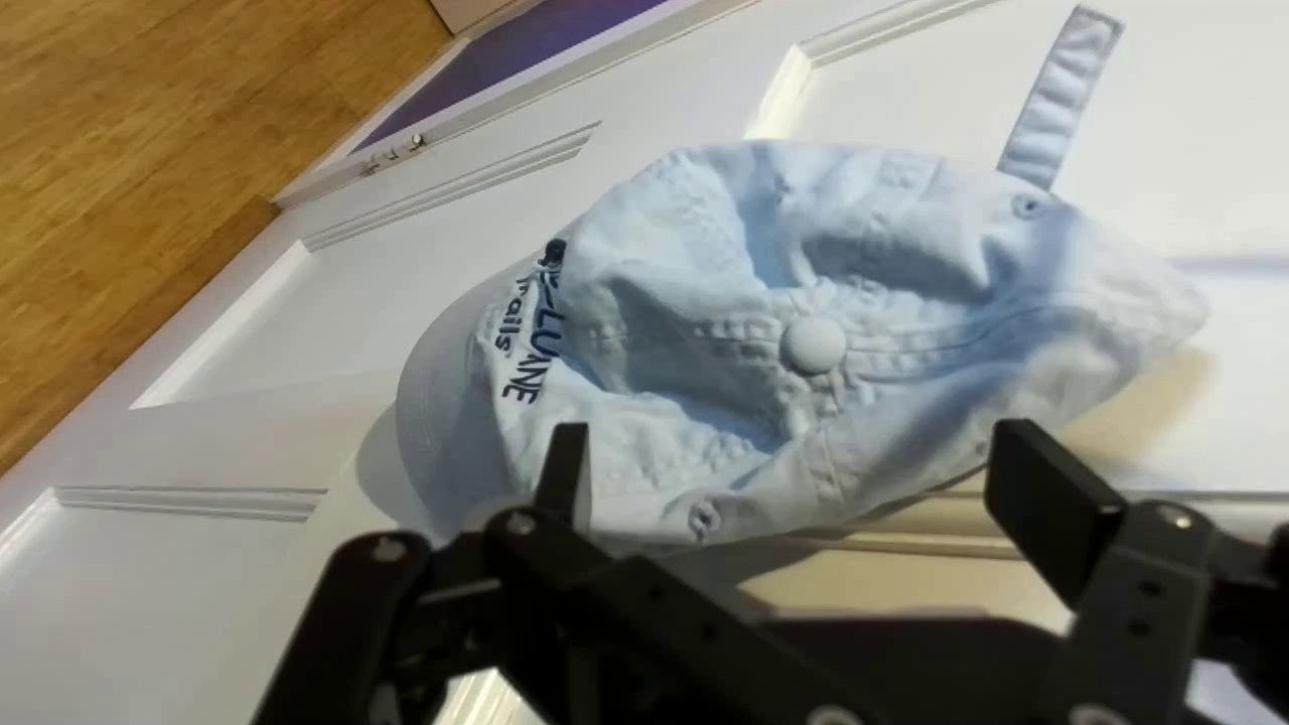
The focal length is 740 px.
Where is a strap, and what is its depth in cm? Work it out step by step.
Location: (1040, 137)
Edge pixels: (1034, 84), (1084, 107)
Span in pixels = √((1084 − 1034)² + (107 − 84)²) = 55 px
True span ≈ 1.5 cm
Depth = focal length × true span / span in pixels = 740 × 1.5 / 55 = 20.2 cm
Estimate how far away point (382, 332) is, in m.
0.57
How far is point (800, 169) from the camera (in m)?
0.23
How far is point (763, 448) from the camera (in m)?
0.20
